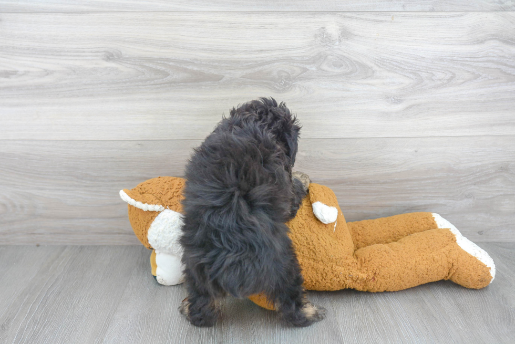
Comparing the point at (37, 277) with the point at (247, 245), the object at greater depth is the point at (37, 277).
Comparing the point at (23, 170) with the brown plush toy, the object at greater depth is the point at (23, 170).
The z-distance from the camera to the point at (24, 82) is 72.2 centimeters.
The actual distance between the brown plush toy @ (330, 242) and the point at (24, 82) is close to 55.3 centimeters.
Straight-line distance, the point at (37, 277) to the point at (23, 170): 18.7 centimeters.
